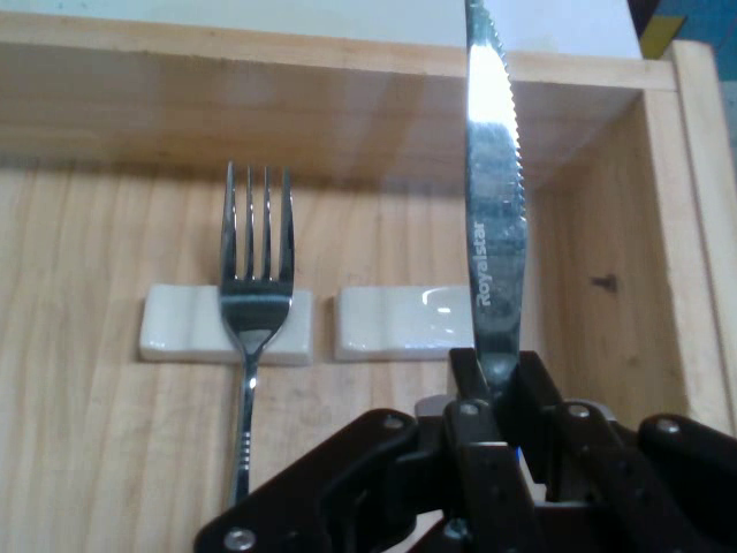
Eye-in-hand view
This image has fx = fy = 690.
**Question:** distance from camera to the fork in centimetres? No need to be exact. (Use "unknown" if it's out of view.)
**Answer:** 31

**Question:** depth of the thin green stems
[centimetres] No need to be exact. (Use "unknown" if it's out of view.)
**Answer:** unknown

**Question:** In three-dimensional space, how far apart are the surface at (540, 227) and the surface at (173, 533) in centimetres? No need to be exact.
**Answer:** 22

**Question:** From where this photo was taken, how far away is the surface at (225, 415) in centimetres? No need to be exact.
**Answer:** 31

